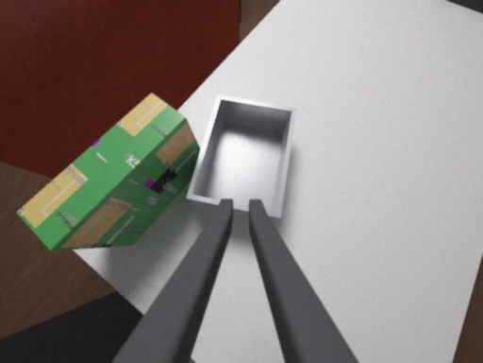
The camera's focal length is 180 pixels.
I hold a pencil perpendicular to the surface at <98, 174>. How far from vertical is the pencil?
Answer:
around 0 deg
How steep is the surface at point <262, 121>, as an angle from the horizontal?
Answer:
around 90 deg
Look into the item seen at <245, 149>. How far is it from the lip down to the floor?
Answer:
around 6.4 cm
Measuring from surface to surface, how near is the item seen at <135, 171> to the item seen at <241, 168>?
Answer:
around 0.5 cm
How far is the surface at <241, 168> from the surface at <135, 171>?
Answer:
around 17.8 cm
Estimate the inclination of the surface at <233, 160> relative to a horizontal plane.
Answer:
around 0 deg
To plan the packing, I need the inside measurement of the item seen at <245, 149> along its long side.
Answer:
around 16.8 cm
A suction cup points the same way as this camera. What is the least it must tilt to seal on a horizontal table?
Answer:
around 17 deg
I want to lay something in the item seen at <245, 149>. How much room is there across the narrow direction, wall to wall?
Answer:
around 12.0 cm
